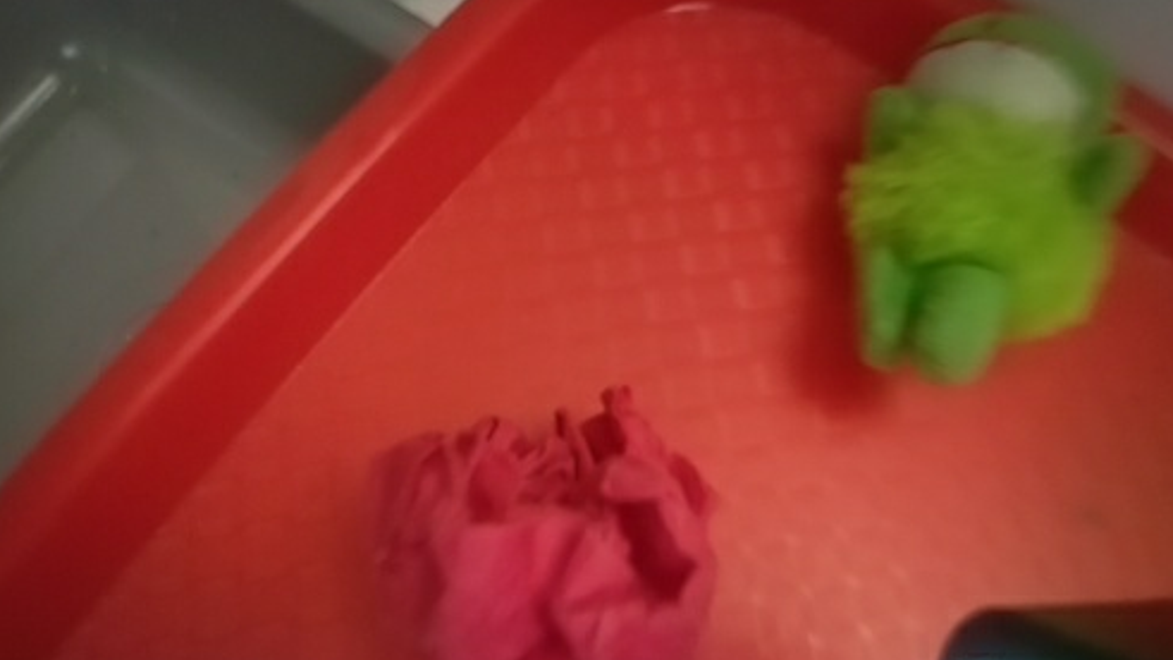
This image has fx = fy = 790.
direction to move the ball at pixel (550,584) to reach the green plush toy at pixel (985,204), left or right: right
Sliding the green plush toy at pixel (985,204) over to the ball at pixel (550,584) would move it in the image in this vertical direction: down.
